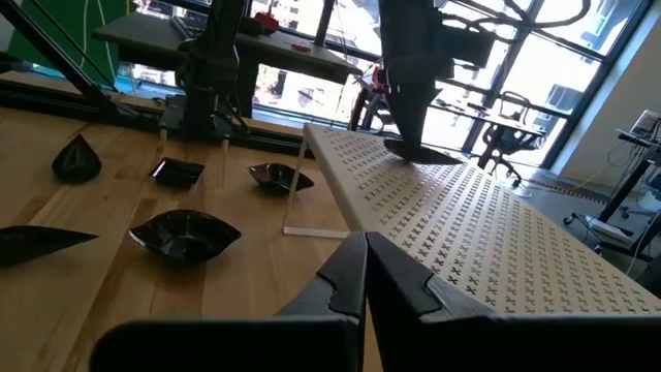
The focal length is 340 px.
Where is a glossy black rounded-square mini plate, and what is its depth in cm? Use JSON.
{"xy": [184, 234], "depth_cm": 36.7}
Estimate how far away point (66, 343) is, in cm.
25.1
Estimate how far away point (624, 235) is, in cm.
298.2
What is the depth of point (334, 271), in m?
0.075
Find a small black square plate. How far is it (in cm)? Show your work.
Position in the image: (176, 174)
Endpoints: (154, 169), (198, 178)
Size in the image = √((198 - 154)² + (178 - 169)²) = 45 px
Physical size ≈ 6.3 cm
Distance from the camera = focal length × physical size / size in the image = 340 × 6.3 / 45 = 47.6 cm
